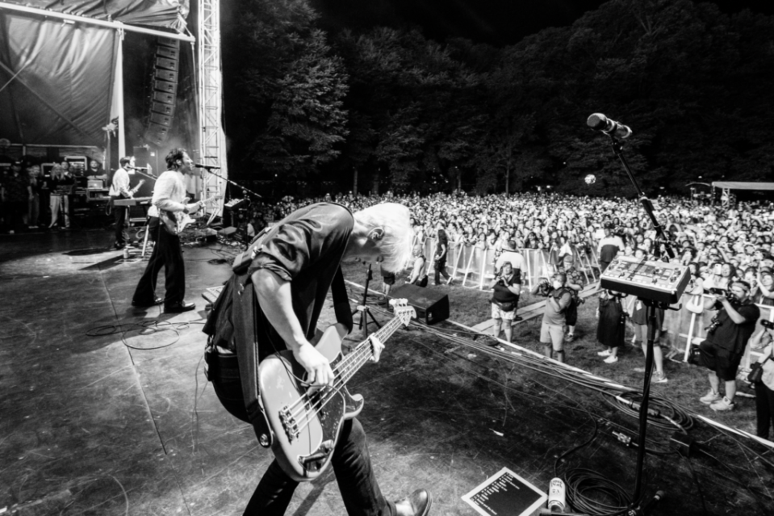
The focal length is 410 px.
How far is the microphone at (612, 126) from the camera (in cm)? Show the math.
Opposite edges: (587, 116), (630, 135)
Physical size parallel to the image plane ~ 23.7 cm
Apparent size = sqrt((630 - 587)**2 + (135 - 116)**2) = 47 px
Depth = focal length * physical size / apparent size = 410 * 23.7 / 47 = 206.7 cm
